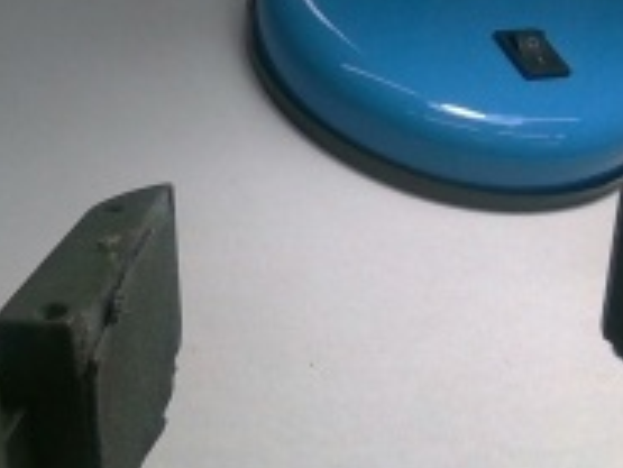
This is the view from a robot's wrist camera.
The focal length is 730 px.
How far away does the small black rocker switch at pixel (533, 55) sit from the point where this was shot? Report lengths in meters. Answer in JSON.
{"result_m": 0.210}

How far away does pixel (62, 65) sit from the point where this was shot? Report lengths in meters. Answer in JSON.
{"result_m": 0.218}

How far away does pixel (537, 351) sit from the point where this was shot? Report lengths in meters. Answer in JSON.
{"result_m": 0.178}

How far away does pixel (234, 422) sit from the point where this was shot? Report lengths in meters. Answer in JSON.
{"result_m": 0.157}

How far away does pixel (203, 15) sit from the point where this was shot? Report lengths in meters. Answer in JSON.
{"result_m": 0.242}

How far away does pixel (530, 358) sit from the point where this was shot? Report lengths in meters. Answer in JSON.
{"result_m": 0.177}

